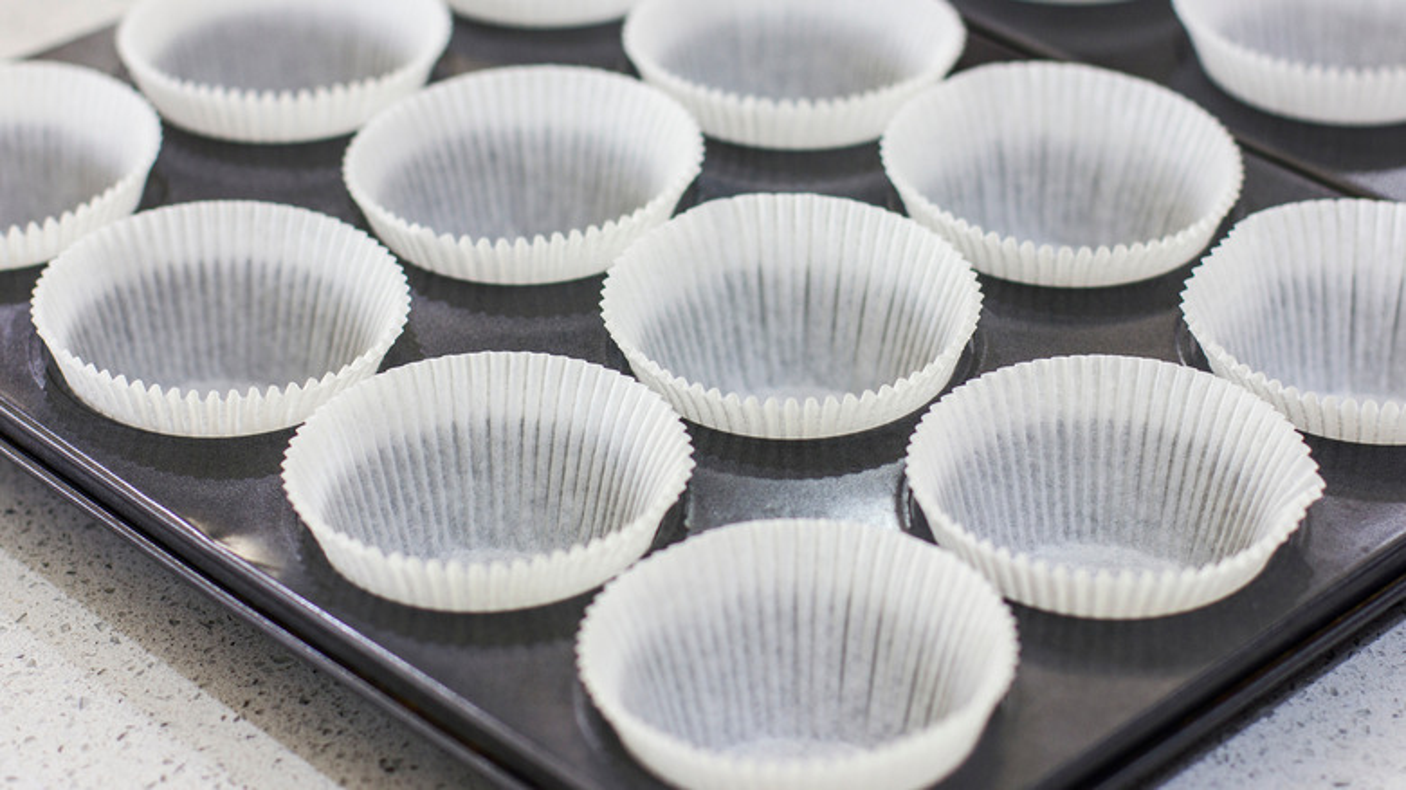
**Report the depth value at the spot at pixel (570, 163).**
About 56.9 cm.

**Is distance camera to the paper liner at (1109, 484) smaller than 110 cm? Write 1 for yes and 0 for no.**
1

**The spot at pixel (570, 163) is how far from the paper liner at (1109, 484)?**
About 13.9 cm.

**Tell me how far into the scene the spot at pixel (1278, 358) sits, measured from the camera.**
About 52.9 cm.

